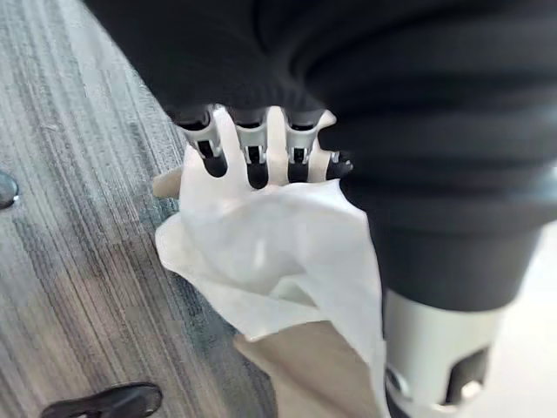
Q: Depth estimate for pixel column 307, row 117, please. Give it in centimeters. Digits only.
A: 12.0
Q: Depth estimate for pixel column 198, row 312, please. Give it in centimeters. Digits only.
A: 53.7
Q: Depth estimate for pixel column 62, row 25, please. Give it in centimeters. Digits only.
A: 43.7
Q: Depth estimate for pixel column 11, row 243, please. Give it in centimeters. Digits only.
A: 40.6
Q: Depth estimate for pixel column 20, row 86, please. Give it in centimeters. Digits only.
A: 41.2
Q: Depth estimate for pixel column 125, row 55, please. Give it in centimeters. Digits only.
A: 7.5
